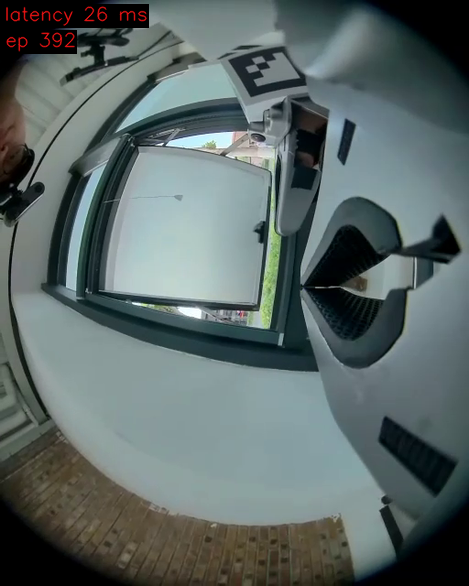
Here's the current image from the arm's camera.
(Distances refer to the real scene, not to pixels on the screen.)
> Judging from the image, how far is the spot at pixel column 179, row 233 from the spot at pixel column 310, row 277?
63.3 cm
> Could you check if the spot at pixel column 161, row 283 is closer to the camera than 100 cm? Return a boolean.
True
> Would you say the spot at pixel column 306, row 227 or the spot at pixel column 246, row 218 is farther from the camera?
The spot at pixel column 246, row 218
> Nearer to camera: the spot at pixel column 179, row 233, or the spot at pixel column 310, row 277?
The spot at pixel column 310, row 277
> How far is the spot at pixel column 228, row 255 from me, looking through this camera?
65.5 cm
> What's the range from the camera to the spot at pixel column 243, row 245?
66.9 cm
